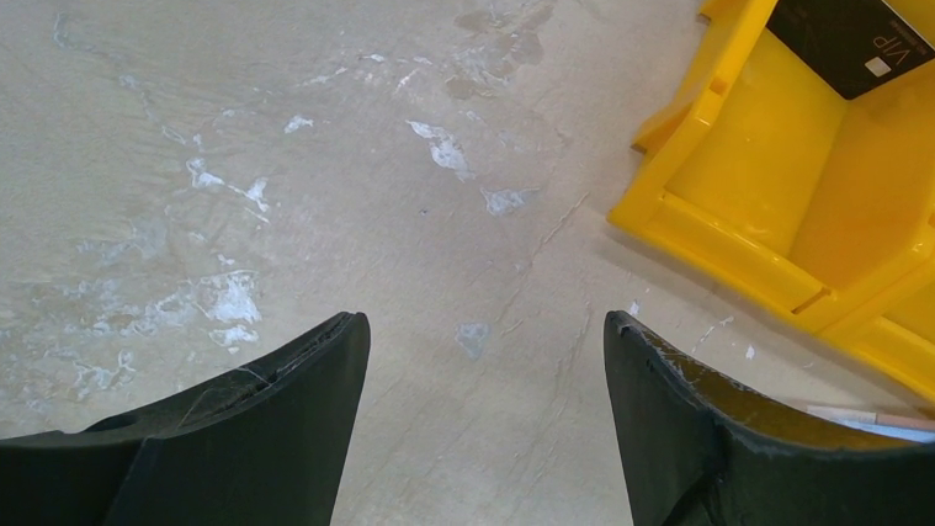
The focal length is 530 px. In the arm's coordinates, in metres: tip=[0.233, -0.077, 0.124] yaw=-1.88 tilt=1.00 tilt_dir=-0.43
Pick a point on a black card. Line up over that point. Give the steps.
Black card: pixel (835, 24)
Going straight down, the gripper lands at: (449, 323)
Gap right in the image ≈ 0.198 m
Gap up in the image ≈ 0.159 m
Image right, in the arm's axes = (cos(yaw), sin(yaw)) = (cos(-1.88), sin(-1.88)) = (-0.304, -0.953)
Image up, in the arm's axes = (-sin(yaw), cos(yaw)) = (0.953, -0.304)
Move = gap right × image right + gap up × image up = 0.198 × (-0.304, -0.953) + 0.159 × (0.953, -0.304) = (0.091, -0.237) m
New position = tip + move = (0.233, -0.077) + (0.091, -0.237) = (0.324, -0.314) m
Length of the move = √(0.091² + (-0.237)²) = 0.254 m
Lined up before the move (within 0.02 m)? 0.254 ≥ 0.02, so no
